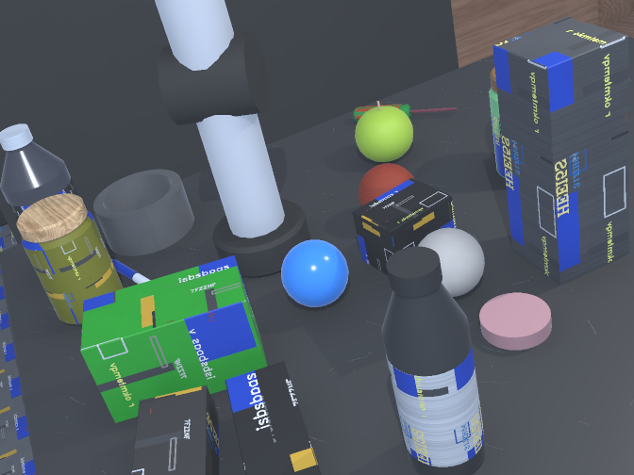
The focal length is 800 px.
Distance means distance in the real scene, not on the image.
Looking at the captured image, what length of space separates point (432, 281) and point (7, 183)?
1.595ft

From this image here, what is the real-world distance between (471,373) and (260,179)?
306 mm

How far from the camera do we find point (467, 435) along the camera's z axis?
1.645ft

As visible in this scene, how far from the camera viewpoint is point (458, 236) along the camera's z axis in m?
0.646

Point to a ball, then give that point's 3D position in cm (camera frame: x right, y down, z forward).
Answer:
(314,273), at (-0.2, 3.0, 66.0)

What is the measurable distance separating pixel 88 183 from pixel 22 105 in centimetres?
16.2

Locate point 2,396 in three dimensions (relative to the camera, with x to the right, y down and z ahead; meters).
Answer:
(-0.750, 0.379, 1.883)

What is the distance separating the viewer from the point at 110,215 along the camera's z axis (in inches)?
32.09

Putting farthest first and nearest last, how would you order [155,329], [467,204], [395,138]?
[395,138] → [467,204] → [155,329]

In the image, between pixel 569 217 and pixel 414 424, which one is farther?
pixel 569 217

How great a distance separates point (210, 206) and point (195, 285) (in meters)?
0.271

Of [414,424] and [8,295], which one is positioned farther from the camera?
[8,295]

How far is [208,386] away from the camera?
2.060ft

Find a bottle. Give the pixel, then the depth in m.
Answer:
(432, 368), 0.465 m

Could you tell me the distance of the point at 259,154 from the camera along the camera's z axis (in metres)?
0.713

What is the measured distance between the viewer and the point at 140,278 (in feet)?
2.549

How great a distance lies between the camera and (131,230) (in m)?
0.813

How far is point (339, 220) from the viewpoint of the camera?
0.807m

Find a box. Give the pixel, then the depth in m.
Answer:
[401,221], 0.681 m

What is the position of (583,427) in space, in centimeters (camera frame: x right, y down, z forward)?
(17.4, 12.4, 53.4)
